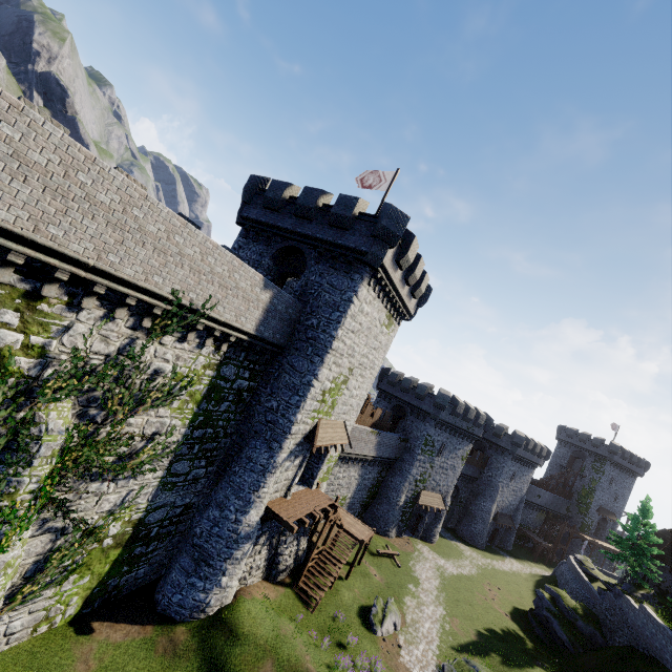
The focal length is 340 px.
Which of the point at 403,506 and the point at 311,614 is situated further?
the point at 403,506

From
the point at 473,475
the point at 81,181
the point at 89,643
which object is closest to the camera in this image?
the point at 81,181

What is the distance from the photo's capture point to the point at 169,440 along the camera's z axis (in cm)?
1477

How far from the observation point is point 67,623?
1373 cm

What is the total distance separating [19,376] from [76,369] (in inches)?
49.0

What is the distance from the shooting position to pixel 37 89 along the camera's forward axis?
77.0m

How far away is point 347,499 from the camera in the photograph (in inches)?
1355

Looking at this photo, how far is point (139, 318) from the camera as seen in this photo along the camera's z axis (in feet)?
37.9

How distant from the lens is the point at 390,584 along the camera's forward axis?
28.3 m

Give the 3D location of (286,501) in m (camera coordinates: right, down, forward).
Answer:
(-2.88, 9.56, 19.42)

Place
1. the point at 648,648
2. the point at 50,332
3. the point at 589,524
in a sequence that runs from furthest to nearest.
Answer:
the point at 589,524
the point at 648,648
the point at 50,332

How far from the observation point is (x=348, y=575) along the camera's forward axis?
25.6 metres

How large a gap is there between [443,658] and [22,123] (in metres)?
33.8

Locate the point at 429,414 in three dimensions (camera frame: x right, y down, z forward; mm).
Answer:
(10716, 8920, 38312)

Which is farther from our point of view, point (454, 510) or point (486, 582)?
point (454, 510)

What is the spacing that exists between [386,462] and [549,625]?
20.5m

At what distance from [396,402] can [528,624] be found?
2487cm

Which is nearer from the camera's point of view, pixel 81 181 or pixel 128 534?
pixel 81 181

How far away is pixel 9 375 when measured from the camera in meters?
8.88

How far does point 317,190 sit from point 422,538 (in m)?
41.4

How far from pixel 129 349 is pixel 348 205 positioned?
505 inches

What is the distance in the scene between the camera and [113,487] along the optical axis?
43.4 feet

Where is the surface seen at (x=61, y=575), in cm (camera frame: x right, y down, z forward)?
(-1022, 893, 1251)
